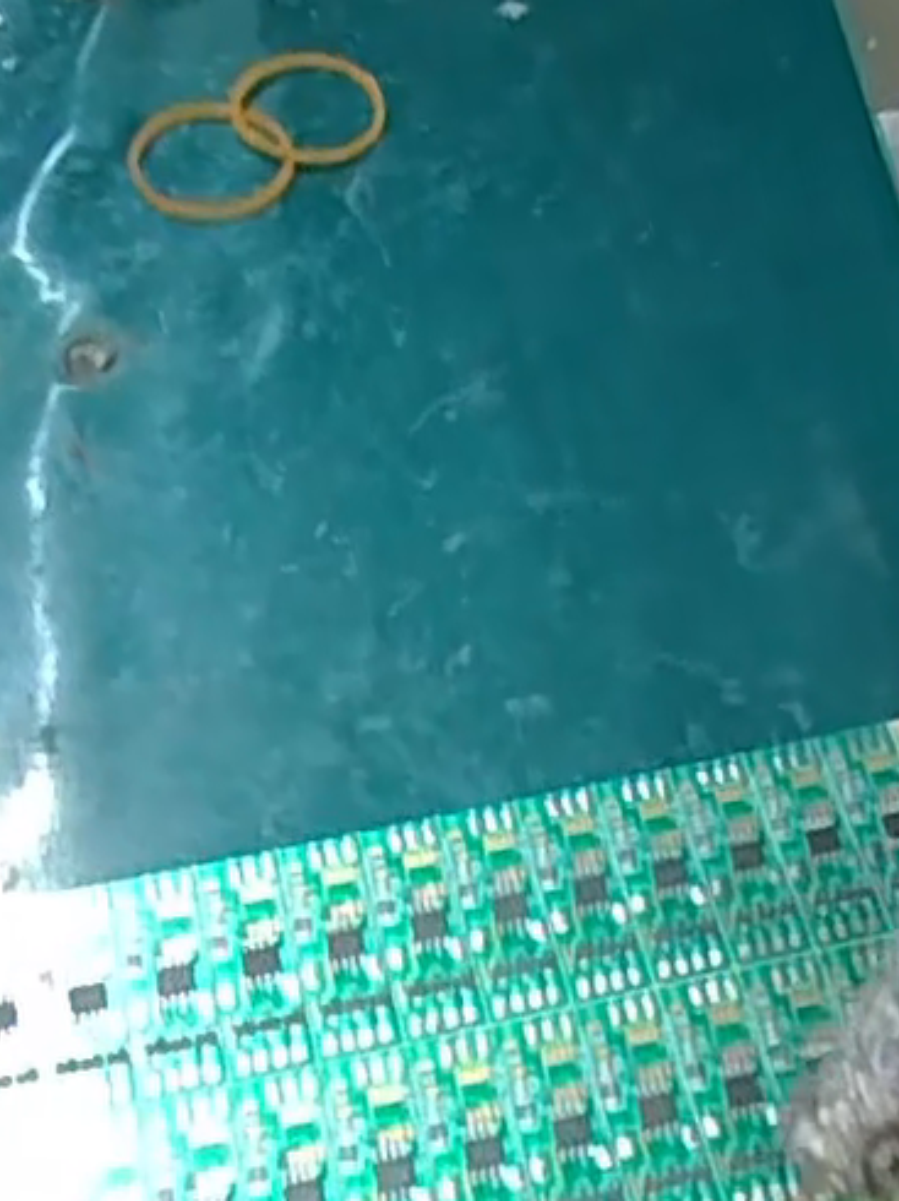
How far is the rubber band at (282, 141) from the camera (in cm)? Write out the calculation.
Opposite edges: (225, 109), (388, 109)
Actual size ≈ 3.3 cm
Apparent size = 388 − 225 = 163 px
Focal length ≈ 1600 px
Depth = focal length × actual size ÷ apparent size = 1600 × 3.3 ÷ 163 = 32.4 cm
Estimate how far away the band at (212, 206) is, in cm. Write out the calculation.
Opposite edges: (125, 162), (297, 162)
Actual size ≈ 3.4 cm
Apparent size = 297 − 125 = 172 px
Depth = focal length × actual size ÷ apparent size = 1600 × 3.4 ÷ 172 = 31.6 cm
